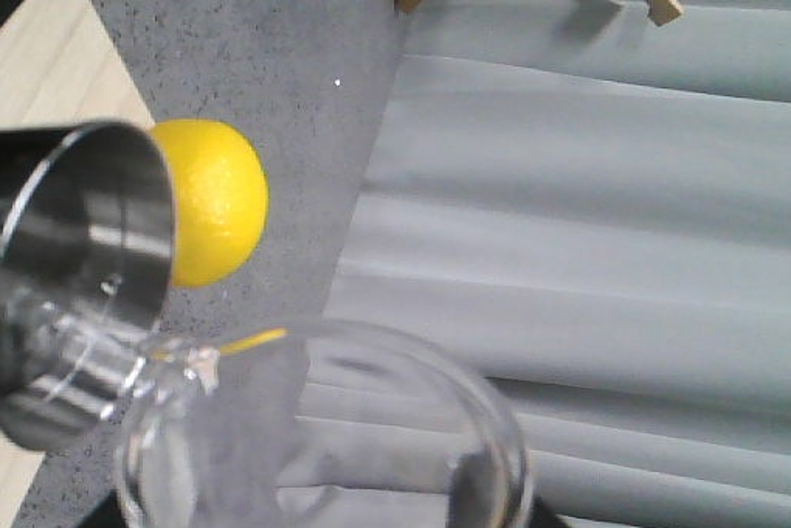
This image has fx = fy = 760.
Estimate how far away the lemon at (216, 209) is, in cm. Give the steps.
Physical size ~ 6.5 cm
Edges: (203, 120), (226, 275)
Size in pixels = sqrt((226 - 203)**2 + (275 - 120)**2) = 157 px
Distance = focal length * physical size / size in pixels = 760 * 6.5 / 157 = 31.5 cm
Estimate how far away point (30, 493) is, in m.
0.332
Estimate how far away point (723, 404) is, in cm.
61.0
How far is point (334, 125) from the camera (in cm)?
65.6
